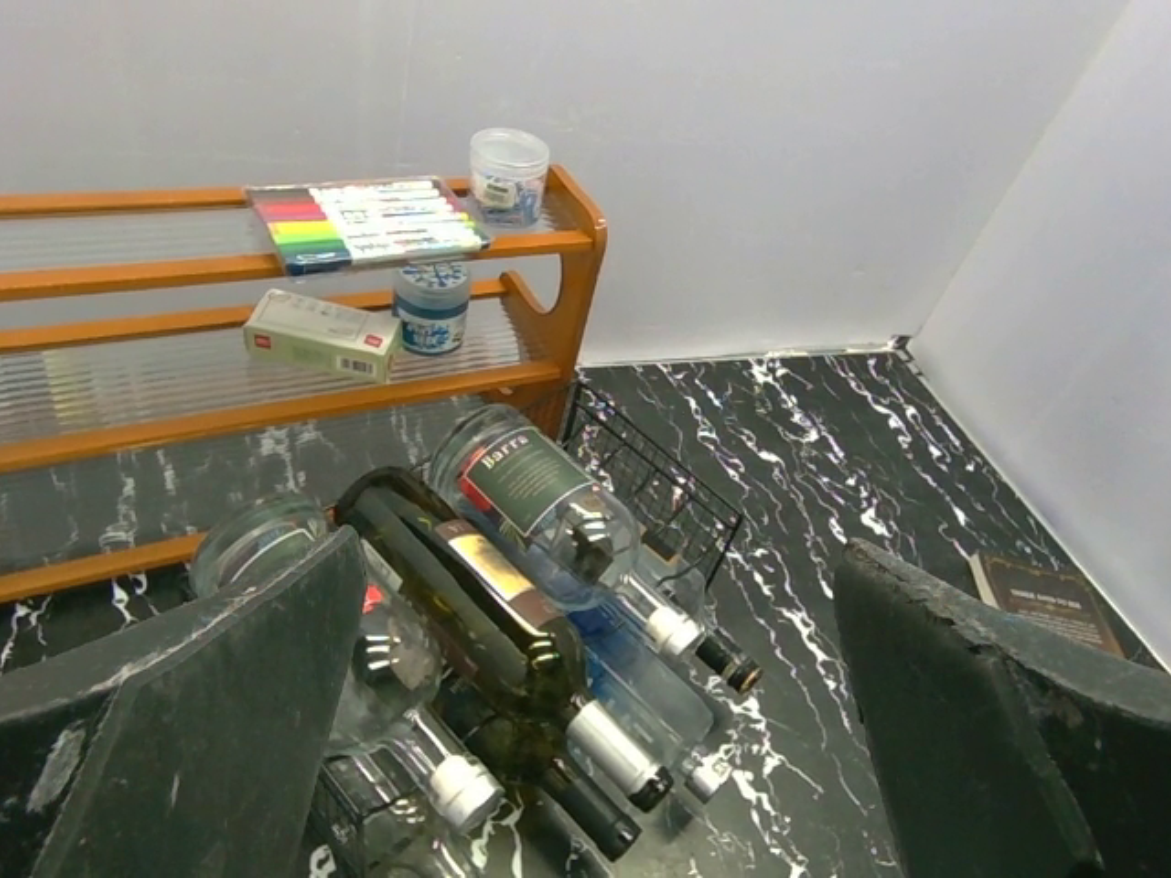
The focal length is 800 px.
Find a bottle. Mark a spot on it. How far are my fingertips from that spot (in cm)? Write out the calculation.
Where the fingertips would meet: at (594, 541), depth ~ 14.9 cm
Bottle: at (505, 639), depth ~ 49.4 cm
Forward = object depth - fingertip depth = 49.4 - 14.9 = 34.5 cm
Right of the fingertips ~ -6.1 cm
Down from the fingertips ~ 10.2 cm
Total distance = sqrt(forward**2 + right**2 + down**2) = sqrt(34.5**2 + (-6.1)**2 + 10.2**2) = 36.5 cm
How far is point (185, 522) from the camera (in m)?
0.696
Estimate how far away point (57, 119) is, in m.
0.636
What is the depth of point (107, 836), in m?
0.073
